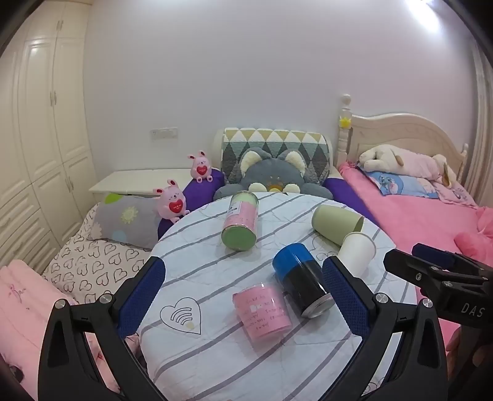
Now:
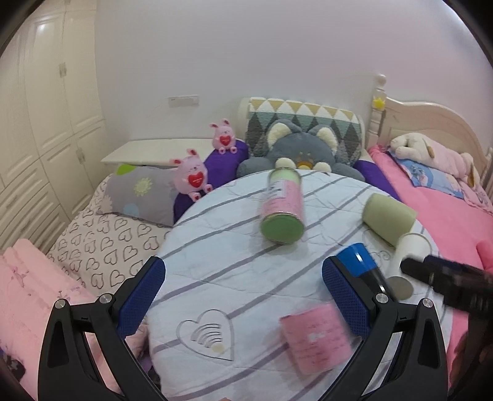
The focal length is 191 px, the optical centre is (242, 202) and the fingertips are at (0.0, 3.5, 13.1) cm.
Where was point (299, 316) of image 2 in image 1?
[242, 293]
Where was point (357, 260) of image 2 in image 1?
[291, 255]
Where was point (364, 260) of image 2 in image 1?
[298, 255]
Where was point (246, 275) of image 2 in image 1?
[211, 273]
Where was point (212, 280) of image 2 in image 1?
[185, 277]
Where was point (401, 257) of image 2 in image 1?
[344, 254]
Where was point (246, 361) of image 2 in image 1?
[211, 335]
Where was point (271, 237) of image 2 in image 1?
[230, 245]
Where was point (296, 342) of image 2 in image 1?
[243, 313]
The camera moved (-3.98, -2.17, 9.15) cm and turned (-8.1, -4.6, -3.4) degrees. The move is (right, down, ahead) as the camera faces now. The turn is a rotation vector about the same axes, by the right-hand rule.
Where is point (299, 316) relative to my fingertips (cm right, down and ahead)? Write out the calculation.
In image 1: (242, 293)
Lens distortion: too large to triangulate
Estimated depth ≈ 15.0 cm
Right of the camera ≈ 5.4 cm
Down from the camera ≈ 10.7 cm
From the fingertips = (right, down, depth) − fingertips = (5.4, 10.7, 15.0) − (0.0, 3.5, 13.1) = (5.4, 7.2, 1.9) cm
Would the fingertips close on that exact spot? no
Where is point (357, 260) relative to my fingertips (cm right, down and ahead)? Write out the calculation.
In image 1: (291, 255)
Lens distortion: too large to triangulate
Estimated depth ≈ 19.1 cm
Right of the camera ≈ 13.9 cm
Down from the camera ≈ 6.9 cm
From the fingertips = (right, down, depth) − fingertips = (13.9, 6.9, 19.1) − (0.0, 3.5, 13.1) = (13.9, 3.4, 6.0) cm
Would the fingertips close on that exact spot? no
